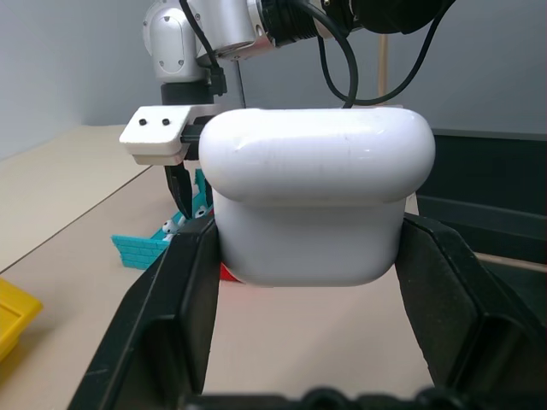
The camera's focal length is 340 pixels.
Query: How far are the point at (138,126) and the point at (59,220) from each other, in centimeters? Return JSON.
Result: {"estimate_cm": 24.6}
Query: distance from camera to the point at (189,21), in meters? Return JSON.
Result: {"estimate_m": 0.269}
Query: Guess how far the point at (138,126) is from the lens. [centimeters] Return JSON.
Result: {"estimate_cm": 25.0}
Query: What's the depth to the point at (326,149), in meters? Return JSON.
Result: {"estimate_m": 0.068}
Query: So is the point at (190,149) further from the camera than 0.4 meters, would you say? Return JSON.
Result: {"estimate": false}
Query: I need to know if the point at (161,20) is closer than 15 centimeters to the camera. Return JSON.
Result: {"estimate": false}
